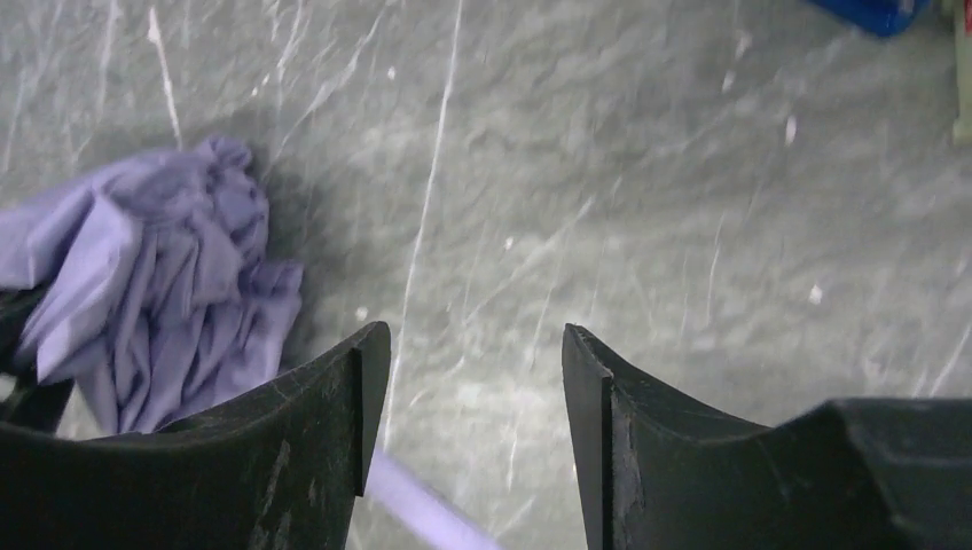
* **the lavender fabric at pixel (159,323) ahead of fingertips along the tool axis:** 6.2 centimetres
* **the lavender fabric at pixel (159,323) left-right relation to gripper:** Left
